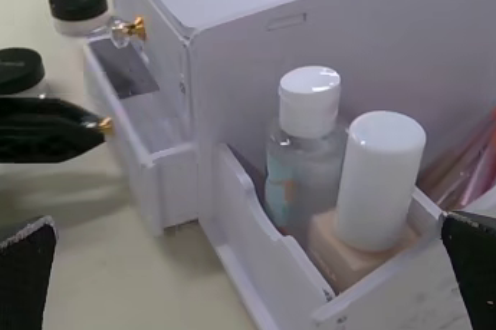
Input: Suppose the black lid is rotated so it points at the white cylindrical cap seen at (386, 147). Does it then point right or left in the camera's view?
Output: Right
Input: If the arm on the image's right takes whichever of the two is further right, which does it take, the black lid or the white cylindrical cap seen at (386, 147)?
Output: The white cylindrical cap
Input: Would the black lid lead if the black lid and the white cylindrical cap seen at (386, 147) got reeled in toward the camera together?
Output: No
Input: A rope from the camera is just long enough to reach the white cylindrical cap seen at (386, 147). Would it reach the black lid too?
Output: No
